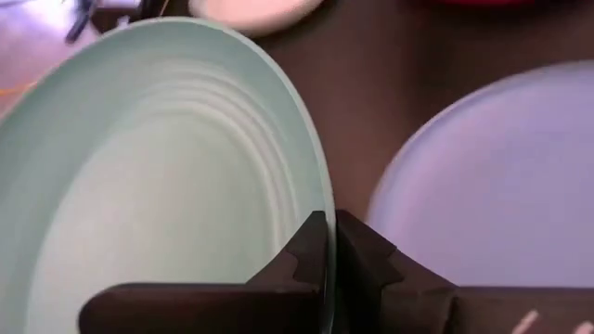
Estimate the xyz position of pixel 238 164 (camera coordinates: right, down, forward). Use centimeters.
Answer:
(-3.3, -0.3, 16.2)

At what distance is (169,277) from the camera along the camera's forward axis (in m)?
0.16

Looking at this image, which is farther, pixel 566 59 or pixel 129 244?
pixel 566 59

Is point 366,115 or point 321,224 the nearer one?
point 321,224

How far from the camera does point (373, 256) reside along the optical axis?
7.0cm

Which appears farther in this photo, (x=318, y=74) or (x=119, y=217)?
(x=318, y=74)

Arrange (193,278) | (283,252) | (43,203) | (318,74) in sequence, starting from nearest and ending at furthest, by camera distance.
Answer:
(283,252)
(193,278)
(43,203)
(318,74)

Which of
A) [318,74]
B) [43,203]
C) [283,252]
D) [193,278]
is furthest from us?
[318,74]

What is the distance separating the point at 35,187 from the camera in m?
0.19

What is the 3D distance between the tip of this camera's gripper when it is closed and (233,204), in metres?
0.07

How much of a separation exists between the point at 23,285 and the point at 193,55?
0.17 metres

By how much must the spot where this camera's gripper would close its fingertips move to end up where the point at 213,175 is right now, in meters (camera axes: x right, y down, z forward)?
(-0.058, -0.016, 0.057)

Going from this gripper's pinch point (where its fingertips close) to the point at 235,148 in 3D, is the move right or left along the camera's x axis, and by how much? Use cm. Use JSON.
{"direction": "left", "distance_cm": 4.5}

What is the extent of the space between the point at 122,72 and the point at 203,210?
103 mm

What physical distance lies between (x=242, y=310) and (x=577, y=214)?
0.593 ft

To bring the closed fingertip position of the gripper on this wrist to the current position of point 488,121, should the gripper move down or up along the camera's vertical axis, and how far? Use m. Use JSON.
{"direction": "up", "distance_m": 0.047}

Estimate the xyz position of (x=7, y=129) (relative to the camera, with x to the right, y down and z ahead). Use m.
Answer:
(-0.178, -0.025, 0.182)

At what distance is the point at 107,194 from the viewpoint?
185mm

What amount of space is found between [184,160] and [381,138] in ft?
0.46

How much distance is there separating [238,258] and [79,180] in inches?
5.04

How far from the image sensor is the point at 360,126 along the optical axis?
0.23m

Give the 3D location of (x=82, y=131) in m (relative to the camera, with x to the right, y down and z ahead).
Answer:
(-0.142, -0.025, 0.195)

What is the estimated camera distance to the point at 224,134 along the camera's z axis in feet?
0.55

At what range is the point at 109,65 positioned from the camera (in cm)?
18.2

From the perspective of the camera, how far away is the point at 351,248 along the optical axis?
0.257 ft

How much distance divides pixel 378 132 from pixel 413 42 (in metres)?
0.10

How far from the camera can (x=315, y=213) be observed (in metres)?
0.10
